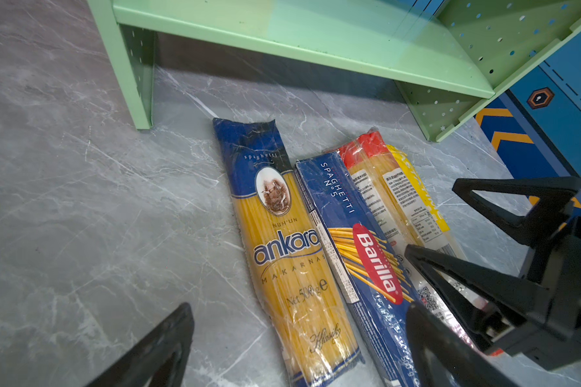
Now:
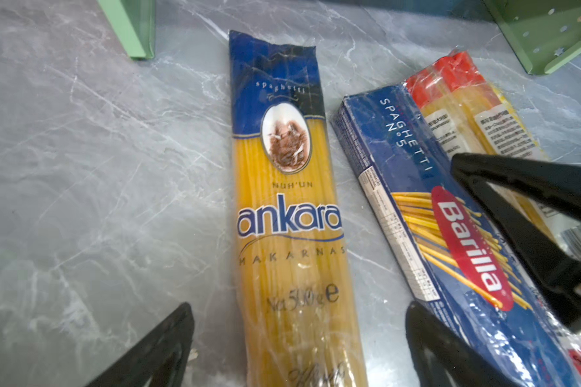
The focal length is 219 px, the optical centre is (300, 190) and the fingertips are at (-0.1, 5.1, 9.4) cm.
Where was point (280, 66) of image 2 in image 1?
[257, 140]
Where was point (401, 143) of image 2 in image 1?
[333, 194]
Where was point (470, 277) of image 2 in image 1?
[376, 283]
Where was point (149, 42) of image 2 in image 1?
[151, 115]
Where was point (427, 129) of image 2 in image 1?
[352, 184]
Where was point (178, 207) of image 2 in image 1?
[171, 242]
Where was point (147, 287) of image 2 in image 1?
[147, 304]
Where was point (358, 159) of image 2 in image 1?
[306, 204]
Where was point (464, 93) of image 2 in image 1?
[376, 159]
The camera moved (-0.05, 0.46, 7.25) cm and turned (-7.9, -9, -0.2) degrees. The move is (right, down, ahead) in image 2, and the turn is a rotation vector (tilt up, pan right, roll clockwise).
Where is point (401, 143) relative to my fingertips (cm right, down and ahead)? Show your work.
Match in image 1: (333, 194)
Lens distortion: small
Corrected for the turn = (333, 194) rotated by (7.9, 9, 0.2) degrees = (370, 163)
Disparity in x = 370 - 401 = -31 px
Pixels from centre = 370 - 300 = 70 px
Depth = (focal length * move right - pixels from centre * move ahead) / disparity = (219 * (-0.05) - 70 * 7.25) / (-31) = (-10.95 - 507.5) / (-31) = -518.45 / (-31) = 16.7 cm
Right of the camera: about 7.7 cm
Down from the camera: about -3.3 cm
From the fingertips = (right, down, depth) - fingertips = (7.7, -3.3, 16.7) - (-0.1, 5.1, 9.4) = (7.8, -8.4, 7.3) cm
Between the fingers? no
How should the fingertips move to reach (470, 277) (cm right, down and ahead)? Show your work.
Match in image 1: (376, 283)
Lens distortion: small
Corrected for the turn = (376, 283) rotated by (7.9, 9, 0.2) degrees = (412, 254)
Disparity in x = 412 - 470 = -58 px
Pixels from centre = 412 - 300 = 112 px
Depth = (focal length * move right - pixels from centre * move ahead) / disparity = (219 * (-0.05) - 112 * 7.25) / (-58) = (-10.95 - 812) / (-58) = -822.95 / (-58) = 14.2 cm
Right of the camera: about 11.0 cm
Down from the camera: about 5.3 cm
From the fingertips = (right, down, depth) - fingertips = (11.0, 5.3, 14.2) - (-0.1, 5.1, 9.4) = (11.1, 0.2, 4.8) cm
Between the fingers? no
